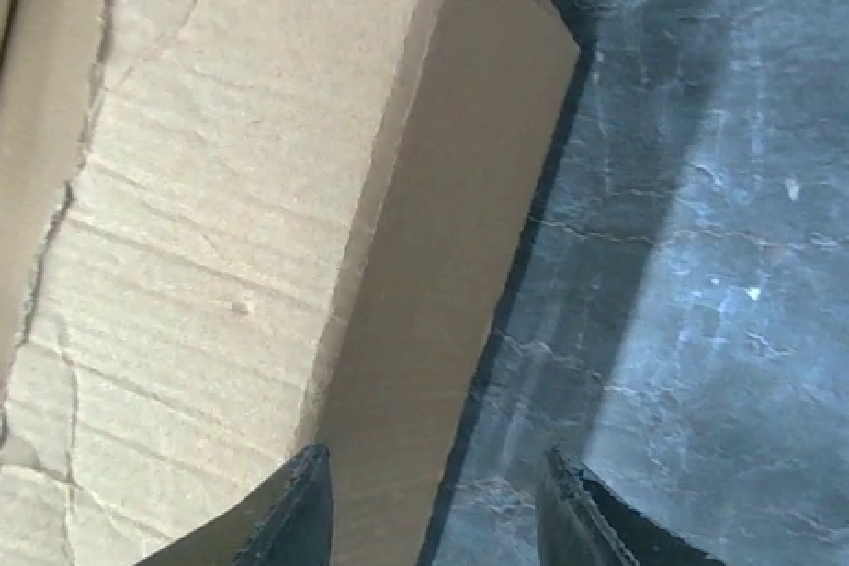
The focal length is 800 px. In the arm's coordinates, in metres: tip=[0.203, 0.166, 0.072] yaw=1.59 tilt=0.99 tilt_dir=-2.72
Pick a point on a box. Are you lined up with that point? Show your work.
Box: pixel (199, 239)
Going straight down, the gripper lands at: (564, 433)
Gap right in the image ≈ -0.046 m
Gap up in the image ≈ 0.043 m
Image right, in the arm's axes = (cos(yaw), sin(yaw)) = (cos(1.59), sin(1.59)) = (-0.019, 1.000)
Image up, in the arm's axes = (-sin(yaw), cos(yaw)) = (-1.000, -0.019)
Move = gap right × image right + gap up × image up = -0.046 × (-0.019, 1.000) + 0.043 × (-1.000, -0.019) = (-0.042, -0.047) m
New position = tip + move = (0.203, 0.166) + (-0.042, -0.047) = (0.161, 0.119) m
Length of the move = √((-0.042)² + (-0.047)²) = 0.063 m
Lined up (within 0.02 m)? 0.063 ≥ 0.02, so no
